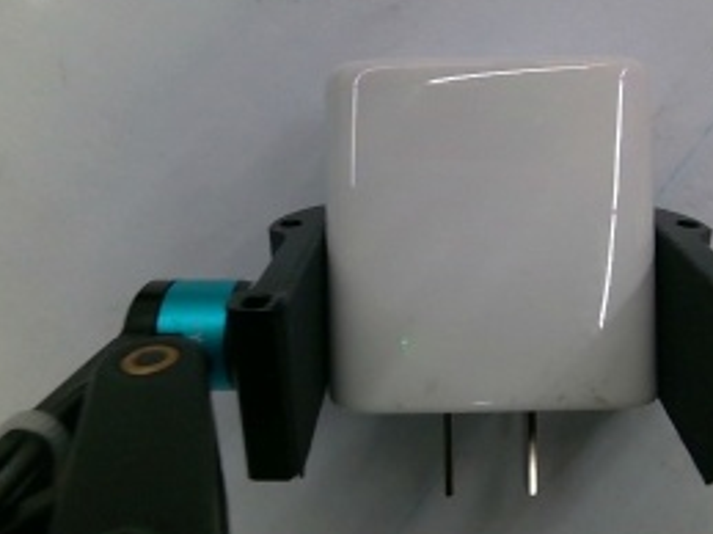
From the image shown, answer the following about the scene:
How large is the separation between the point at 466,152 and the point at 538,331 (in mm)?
25

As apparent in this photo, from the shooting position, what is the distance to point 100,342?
0.115 meters

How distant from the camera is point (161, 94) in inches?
4.50

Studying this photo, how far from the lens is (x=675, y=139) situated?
0.102 metres

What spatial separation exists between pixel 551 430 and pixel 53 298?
93 mm

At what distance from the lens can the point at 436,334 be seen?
0.257ft

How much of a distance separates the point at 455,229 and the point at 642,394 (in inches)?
1.32

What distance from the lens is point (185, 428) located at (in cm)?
6.1

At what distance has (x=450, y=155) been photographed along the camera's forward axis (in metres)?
0.077

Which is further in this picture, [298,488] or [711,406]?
[298,488]

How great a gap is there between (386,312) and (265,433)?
0.021 metres

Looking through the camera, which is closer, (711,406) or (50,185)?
(711,406)

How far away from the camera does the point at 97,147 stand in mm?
116

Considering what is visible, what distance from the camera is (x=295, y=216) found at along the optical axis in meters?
0.093

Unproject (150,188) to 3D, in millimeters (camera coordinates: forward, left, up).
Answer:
(114, 37, 15)

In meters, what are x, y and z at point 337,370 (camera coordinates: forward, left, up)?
(0.082, 0.002, -0.014)

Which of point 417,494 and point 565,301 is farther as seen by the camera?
point 417,494

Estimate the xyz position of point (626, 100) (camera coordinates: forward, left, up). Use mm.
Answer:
(73, -35, 22)

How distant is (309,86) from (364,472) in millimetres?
71

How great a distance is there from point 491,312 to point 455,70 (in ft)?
0.105

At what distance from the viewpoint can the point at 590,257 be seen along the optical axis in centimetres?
7.5
